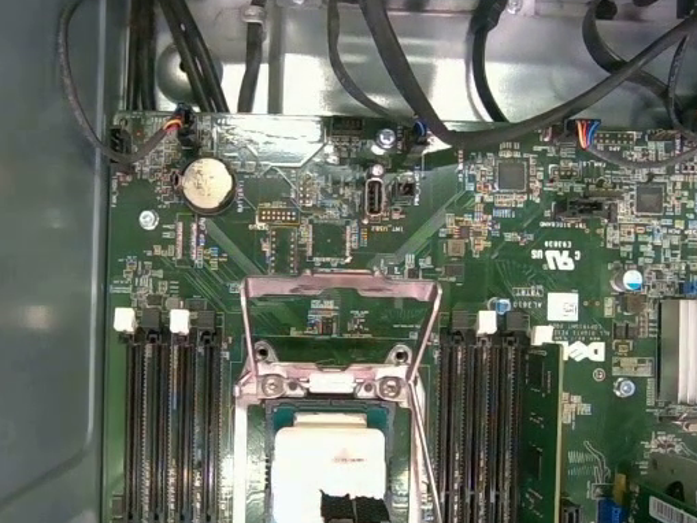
Splitting the image down the middle and listing items per half, on which half's list, left or right, does the round silver coin battery at pixel x=207, y=186 not appear?
right
Want the round silver coin battery at pixel x=207, y=186 closer to the image centre? Push it from which side, right or left?
left
